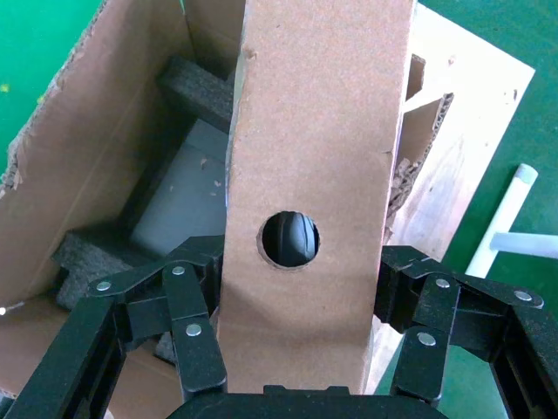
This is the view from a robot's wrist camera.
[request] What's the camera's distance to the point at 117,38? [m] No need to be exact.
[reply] approx. 0.34 m
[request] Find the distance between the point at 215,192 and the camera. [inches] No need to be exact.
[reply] approx. 22 in
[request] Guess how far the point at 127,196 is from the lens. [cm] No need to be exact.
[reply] approx. 57 cm
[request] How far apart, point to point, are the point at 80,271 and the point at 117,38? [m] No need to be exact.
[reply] approx. 0.26 m
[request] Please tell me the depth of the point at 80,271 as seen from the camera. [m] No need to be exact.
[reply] approx. 0.44 m
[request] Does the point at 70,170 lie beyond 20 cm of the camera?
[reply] yes
